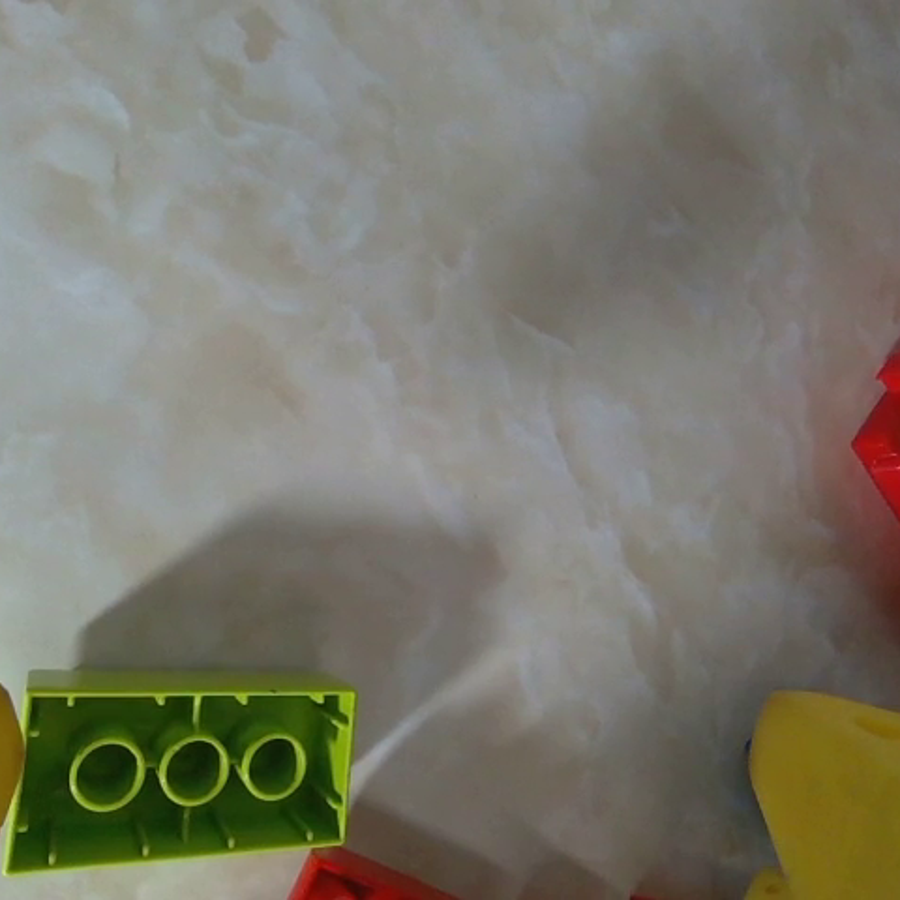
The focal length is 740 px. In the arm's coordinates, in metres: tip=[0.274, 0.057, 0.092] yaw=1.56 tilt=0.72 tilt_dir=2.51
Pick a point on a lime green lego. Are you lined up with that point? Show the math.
Lime green lego: at (149, 764)
Where the gripper would land if it went straight down: (221, 643)
Error right in the image: about -0.018 m
Error up in the image: about -0.020 m
Image right, in the arm's axes = (cos(yaw), sin(yaw)) = (cos(1.56), sin(1.56)) = (0.011, 1.000)
Image up, in the arm's axes = (-sin(yaw), cos(yaw)) = (-1.000, 0.011)
Move = error right * image right + error up * image up = -0.018 * (0.011, 1.000) + (-0.020) * (-1.000, 0.011) = (0.020, -0.018) m
New position = tip + move = (0.274, 0.057) + (0.020, -0.018) = (0.294, 0.039) m
Distance to move = sqrt(0.020^2 + (-0.018)^2) = 0.027 m
Lined up (within 0.02 m)? 0.027 >= 0.02, so no
